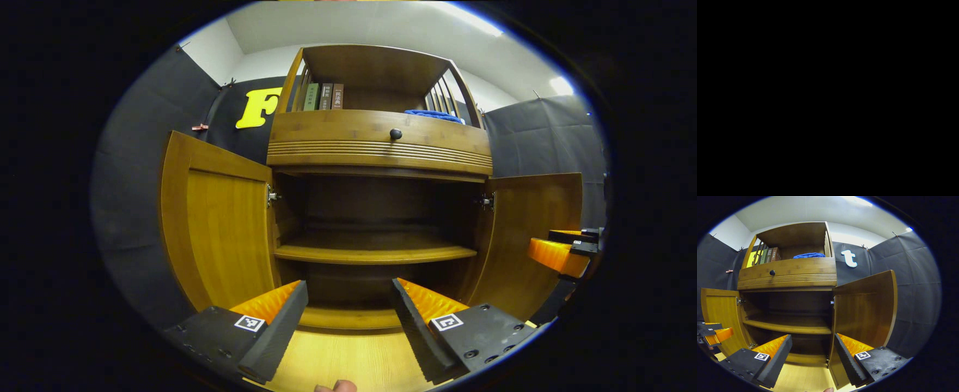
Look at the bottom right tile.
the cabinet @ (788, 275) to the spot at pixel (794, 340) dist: 60 centimetres.
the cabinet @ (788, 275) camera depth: 29 centimetres.
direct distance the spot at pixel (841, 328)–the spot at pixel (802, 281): 22 centimetres.
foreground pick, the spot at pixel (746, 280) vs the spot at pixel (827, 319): The spot at pixel (746, 280).
